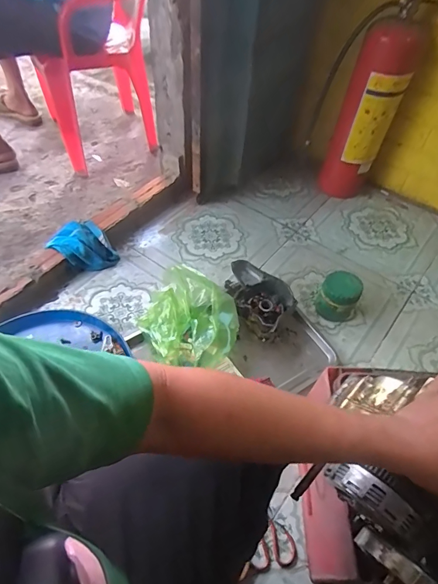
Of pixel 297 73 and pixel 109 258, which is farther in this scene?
pixel 297 73

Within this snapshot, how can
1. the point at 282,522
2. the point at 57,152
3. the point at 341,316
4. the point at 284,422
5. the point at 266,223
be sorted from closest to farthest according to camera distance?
1. the point at 284,422
2. the point at 282,522
3. the point at 341,316
4. the point at 266,223
5. the point at 57,152

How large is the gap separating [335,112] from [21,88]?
1.105 m

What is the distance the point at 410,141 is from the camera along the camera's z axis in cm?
128.0

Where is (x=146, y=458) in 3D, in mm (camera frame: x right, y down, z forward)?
(-86, 198, 416)

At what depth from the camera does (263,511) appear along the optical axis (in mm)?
449

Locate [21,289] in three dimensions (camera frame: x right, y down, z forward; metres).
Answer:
(-0.527, -0.002, 0.979)

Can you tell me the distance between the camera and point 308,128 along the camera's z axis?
135.3 centimetres

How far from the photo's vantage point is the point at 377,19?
1.046 m

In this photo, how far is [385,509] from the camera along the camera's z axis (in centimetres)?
38.5

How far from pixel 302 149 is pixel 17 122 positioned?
112.5 cm

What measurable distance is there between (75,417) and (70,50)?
1.271 m

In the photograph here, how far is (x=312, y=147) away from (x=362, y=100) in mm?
221

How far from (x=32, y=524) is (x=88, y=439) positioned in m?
0.056

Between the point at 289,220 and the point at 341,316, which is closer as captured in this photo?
the point at 341,316

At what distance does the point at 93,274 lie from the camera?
1068 mm

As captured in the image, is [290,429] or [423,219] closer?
[290,429]

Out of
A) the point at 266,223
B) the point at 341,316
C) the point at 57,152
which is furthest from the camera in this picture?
the point at 57,152

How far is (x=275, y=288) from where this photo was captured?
0.993 metres

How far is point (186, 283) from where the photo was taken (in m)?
0.957

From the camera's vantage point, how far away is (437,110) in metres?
1.193

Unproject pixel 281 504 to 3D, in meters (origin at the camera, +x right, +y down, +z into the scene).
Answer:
(0.129, 0.437, 0.716)

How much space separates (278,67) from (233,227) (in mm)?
483
